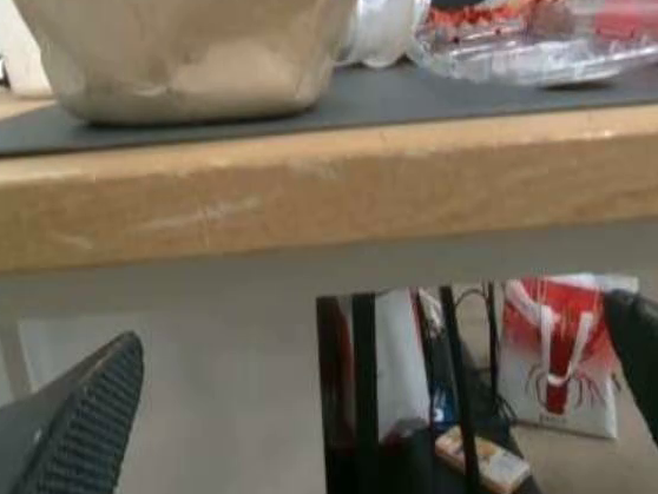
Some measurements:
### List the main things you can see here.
Wood-edged table, shiny metallic container, clear plastic packaging, dark gripper fingers, red-and-white bag

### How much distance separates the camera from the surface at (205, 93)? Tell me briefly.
The camera is 20.2 cm from the surface at (205, 93).

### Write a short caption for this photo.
Robot gripper facing a table's wooden edge

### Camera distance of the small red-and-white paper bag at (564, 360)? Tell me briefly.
Somewhere near 133.3 cm.

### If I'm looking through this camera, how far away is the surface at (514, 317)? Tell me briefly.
139.0 cm from the camera.

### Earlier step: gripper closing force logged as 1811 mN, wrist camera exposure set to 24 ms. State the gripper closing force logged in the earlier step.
The gripper closing force was logged as 1811 mN.

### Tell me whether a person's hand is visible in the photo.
No, there is no person's hand in the photo.

